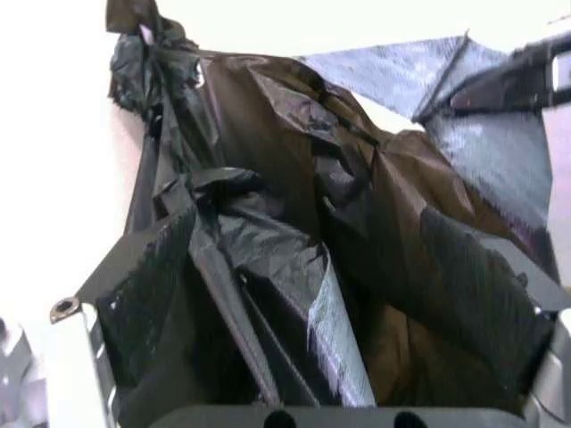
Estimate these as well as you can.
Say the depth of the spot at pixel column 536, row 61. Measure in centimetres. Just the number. 11.8
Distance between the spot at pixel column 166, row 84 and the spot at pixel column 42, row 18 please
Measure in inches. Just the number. 4.0
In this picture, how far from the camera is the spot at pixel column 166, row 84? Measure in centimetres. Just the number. 22.4
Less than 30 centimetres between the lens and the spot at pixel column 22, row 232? yes
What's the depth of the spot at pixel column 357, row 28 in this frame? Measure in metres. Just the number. 0.421
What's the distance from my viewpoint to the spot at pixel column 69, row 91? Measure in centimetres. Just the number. 23.1
